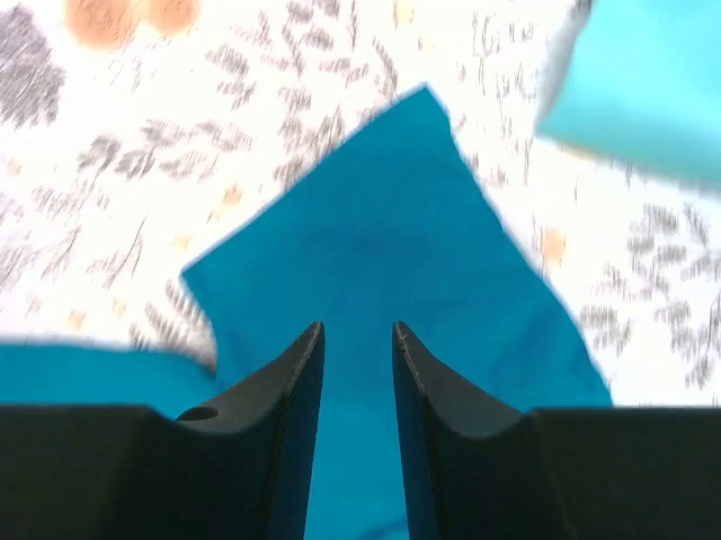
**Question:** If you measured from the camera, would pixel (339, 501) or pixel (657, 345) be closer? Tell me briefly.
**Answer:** In the comparison between pixel (339, 501) and pixel (657, 345), the closer to the camera is pixel (657, 345).

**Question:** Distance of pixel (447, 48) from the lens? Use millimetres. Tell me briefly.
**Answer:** The distance from the camera to pixel (447, 48) is 220 millimeters.

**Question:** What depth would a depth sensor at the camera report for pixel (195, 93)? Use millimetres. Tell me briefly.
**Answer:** Seen from the camera, pixel (195, 93) lies at a depth of 237 millimeters.

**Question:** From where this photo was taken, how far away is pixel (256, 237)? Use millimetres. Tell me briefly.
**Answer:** From the viewpoint of this photo, pixel (256, 237) is 249 millimeters away.

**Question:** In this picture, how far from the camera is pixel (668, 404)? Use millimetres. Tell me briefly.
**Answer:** The camera sees pixel (668, 404) at a depth of 244 millimeters.

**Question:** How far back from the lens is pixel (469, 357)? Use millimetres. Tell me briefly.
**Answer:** From where the picture was taken, pixel (469, 357) is about 250 millimeters away.

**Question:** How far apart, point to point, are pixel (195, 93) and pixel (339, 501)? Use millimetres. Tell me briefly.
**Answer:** The distance separating pixel (195, 93) and pixel (339, 501) is roughly 256 millimeters.

